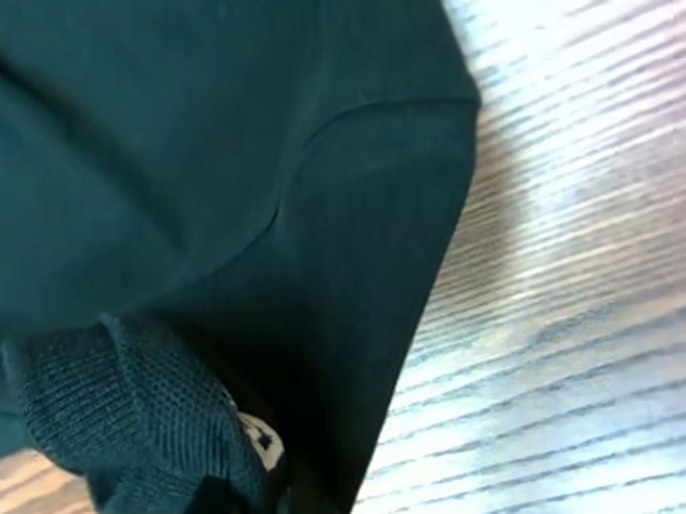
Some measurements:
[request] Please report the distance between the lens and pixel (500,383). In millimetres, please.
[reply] Approximately 236mm.
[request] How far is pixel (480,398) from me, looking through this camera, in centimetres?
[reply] About 24cm from the camera.
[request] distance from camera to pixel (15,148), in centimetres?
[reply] Looks like 27cm.
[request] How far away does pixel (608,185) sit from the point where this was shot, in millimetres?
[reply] Roughly 217mm.
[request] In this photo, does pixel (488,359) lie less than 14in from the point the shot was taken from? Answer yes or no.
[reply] Yes
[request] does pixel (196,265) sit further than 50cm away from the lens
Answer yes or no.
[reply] No
